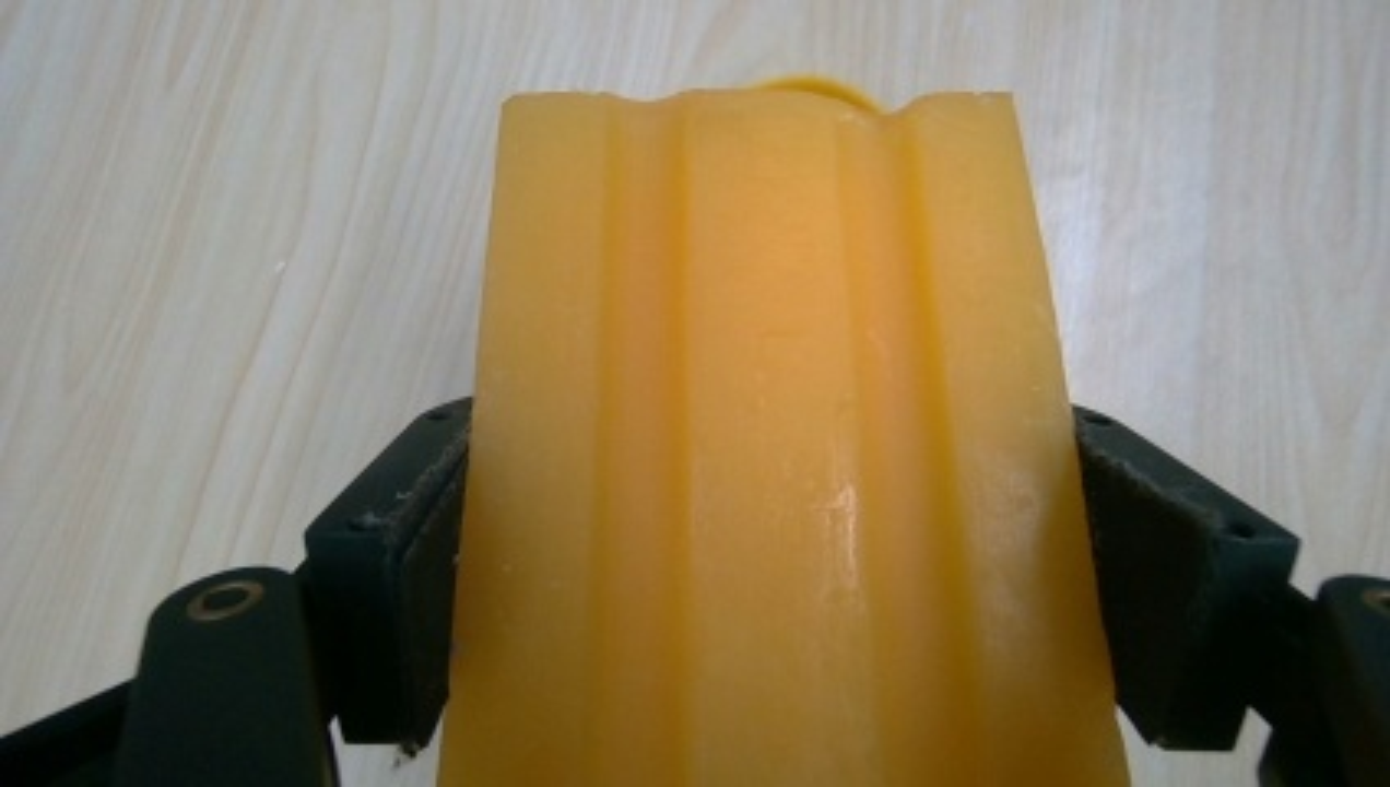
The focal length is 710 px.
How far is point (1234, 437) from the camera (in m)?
0.188
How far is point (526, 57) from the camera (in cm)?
22.5
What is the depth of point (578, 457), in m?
0.078
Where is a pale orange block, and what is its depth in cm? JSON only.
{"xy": [778, 582], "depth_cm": 7.4}
